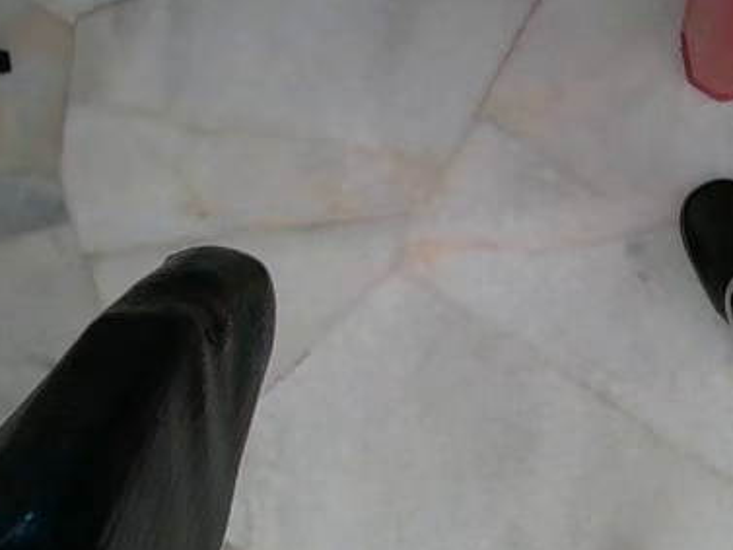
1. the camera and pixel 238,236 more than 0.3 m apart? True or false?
True
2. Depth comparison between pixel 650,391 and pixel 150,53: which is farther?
Pixel 150,53
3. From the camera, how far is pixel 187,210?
0.757 m
